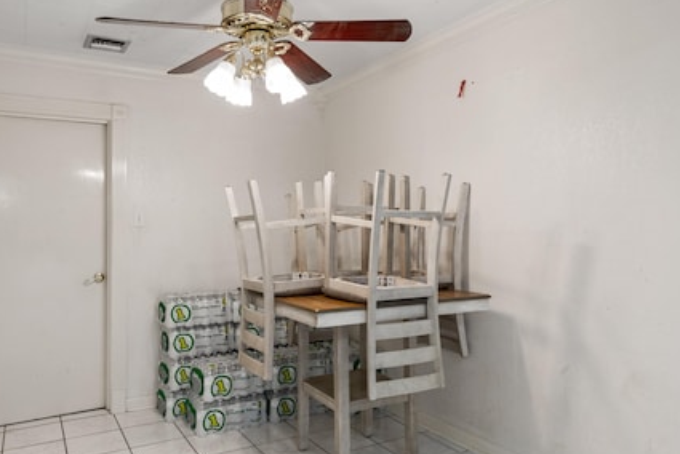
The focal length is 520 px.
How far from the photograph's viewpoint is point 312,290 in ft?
8.96

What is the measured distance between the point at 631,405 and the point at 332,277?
140cm

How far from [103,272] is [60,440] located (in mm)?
1117

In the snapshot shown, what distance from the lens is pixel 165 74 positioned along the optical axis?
369 centimetres

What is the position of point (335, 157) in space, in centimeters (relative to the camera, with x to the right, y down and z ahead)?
(-5, -57, 428)

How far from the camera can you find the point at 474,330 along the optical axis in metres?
3.02

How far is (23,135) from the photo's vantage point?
3.31 meters

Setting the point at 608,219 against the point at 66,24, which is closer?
the point at 608,219

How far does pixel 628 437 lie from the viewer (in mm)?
2304

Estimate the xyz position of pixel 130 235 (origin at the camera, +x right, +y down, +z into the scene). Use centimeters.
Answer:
(-148, 6, 355)

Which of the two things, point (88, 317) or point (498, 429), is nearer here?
point (498, 429)

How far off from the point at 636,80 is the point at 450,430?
6.96 feet

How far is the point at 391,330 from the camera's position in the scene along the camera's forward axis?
2.39 metres

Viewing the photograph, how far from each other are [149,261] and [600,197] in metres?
2.82

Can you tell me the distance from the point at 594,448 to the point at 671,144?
136 cm

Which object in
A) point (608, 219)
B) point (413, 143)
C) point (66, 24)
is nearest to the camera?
point (608, 219)

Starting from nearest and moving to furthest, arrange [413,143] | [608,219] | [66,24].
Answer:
[608,219] → [66,24] → [413,143]

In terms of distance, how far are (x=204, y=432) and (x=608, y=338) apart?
7.51 ft

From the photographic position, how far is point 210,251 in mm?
3873

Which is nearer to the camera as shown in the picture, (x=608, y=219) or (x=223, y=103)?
(x=608, y=219)

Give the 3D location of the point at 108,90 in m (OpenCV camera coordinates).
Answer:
(-1.63, -0.96, 3.52)

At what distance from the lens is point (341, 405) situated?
2559mm

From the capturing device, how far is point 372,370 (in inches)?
92.0
